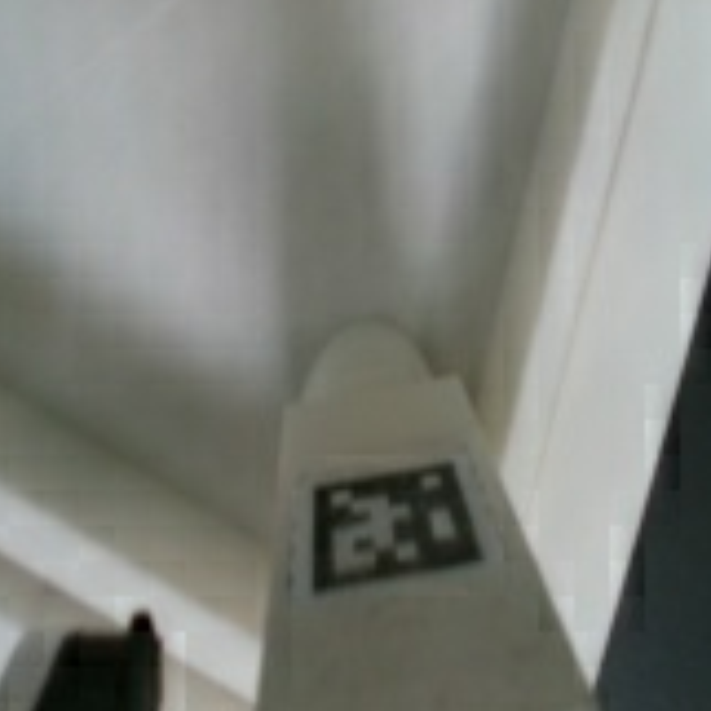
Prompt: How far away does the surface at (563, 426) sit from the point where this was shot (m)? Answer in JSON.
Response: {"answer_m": 0.124}

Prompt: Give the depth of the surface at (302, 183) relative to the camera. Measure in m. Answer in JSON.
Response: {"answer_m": 0.141}

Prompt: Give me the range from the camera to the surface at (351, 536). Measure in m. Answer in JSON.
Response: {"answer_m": 0.090}

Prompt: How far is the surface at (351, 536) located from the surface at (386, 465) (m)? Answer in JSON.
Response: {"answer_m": 0.014}

